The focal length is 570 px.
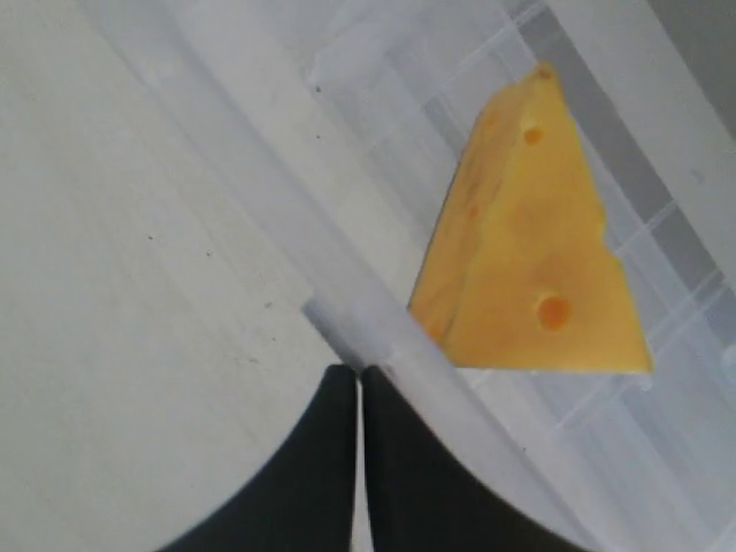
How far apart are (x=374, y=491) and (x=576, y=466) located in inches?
10.69

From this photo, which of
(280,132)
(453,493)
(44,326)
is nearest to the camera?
(453,493)

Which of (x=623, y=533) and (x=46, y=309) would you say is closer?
(x=46, y=309)

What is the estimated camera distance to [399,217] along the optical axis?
0.309 metres

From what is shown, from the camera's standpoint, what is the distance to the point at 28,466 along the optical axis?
0.246 metres

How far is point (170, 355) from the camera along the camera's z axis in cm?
26.8

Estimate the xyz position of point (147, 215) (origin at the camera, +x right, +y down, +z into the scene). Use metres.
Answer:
(-0.104, -0.017, 0.272)

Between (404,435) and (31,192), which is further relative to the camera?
(31,192)

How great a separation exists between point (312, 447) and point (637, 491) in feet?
0.922

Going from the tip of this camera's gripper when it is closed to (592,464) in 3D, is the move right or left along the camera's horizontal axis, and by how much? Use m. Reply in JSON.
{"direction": "right", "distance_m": 0.126}

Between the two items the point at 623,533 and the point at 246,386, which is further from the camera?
the point at 623,533

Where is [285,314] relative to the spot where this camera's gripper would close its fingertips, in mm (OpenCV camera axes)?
(-40, 0, 165)

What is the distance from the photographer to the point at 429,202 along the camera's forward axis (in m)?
0.291

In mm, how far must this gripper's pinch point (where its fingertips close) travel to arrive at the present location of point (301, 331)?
170

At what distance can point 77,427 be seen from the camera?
25.3 cm

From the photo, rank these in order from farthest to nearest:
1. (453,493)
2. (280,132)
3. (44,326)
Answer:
1. (280,132)
2. (44,326)
3. (453,493)

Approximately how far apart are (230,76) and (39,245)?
12.1cm

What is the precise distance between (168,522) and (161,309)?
0.315ft

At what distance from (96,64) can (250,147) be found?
0.080 metres

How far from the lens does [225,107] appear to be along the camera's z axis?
288 mm

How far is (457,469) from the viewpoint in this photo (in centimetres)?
7.8

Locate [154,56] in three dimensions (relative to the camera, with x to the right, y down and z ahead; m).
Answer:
(-0.104, -0.095, 0.281)

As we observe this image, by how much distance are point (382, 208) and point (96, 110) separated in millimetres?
148

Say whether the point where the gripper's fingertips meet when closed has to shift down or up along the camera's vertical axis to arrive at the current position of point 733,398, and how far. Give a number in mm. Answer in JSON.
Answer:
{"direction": "down", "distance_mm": 24}

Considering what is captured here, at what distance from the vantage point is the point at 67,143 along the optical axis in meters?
0.265

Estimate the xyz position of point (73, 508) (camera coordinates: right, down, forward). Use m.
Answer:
(-0.128, 0.112, 0.249)

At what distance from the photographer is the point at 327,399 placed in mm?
99
